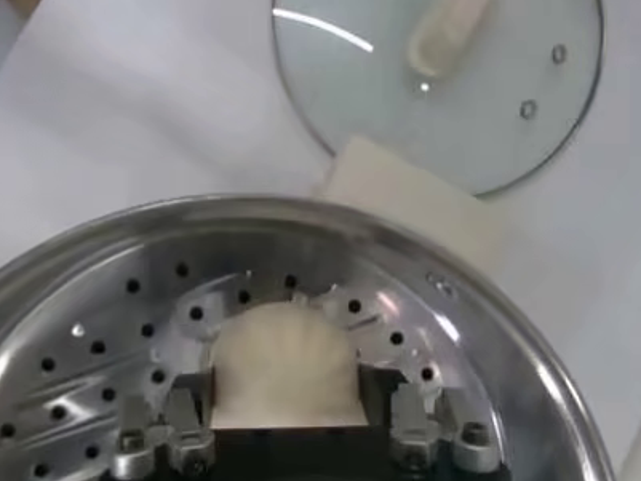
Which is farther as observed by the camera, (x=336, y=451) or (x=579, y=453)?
(x=579, y=453)

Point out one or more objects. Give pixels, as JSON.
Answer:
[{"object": "steamed baozi", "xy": [288, 361]}]

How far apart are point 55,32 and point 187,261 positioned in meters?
0.248

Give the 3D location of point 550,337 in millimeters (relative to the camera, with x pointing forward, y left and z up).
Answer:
(438, -184, -79)

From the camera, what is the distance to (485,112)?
436 mm

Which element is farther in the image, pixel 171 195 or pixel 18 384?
pixel 171 195

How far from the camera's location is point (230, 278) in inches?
10.18

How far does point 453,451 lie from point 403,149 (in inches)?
11.94

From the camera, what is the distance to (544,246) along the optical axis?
442 millimetres

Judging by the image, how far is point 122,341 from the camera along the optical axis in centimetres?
24.7

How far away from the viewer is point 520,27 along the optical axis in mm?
446

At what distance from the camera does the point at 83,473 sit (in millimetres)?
246

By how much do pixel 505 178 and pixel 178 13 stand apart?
0.285 metres

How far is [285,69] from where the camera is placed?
41.3cm

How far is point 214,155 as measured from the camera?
40.1cm

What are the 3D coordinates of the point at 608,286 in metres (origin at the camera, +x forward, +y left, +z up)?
(0.452, -0.235, -0.039)

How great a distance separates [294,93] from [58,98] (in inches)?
6.94

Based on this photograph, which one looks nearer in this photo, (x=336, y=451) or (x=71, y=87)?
(x=336, y=451)
